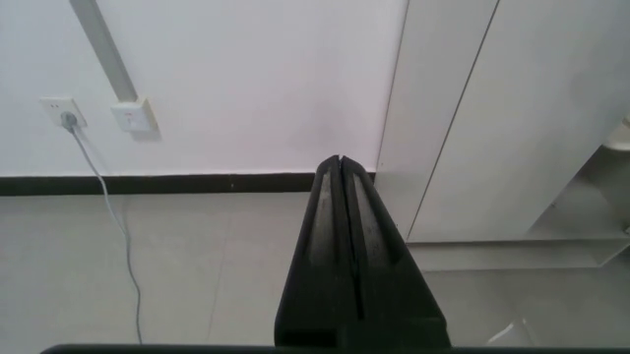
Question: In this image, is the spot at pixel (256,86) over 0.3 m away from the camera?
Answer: Yes.

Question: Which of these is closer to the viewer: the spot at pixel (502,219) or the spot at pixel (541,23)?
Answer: The spot at pixel (541,23).

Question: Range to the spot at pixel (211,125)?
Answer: 0.642 m.

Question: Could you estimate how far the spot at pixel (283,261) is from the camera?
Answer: 0.666 m.

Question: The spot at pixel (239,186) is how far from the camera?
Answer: 0.743 m.

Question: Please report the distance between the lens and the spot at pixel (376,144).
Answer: 0.694 m.

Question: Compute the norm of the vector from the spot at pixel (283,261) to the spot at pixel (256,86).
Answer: 0.353 m.

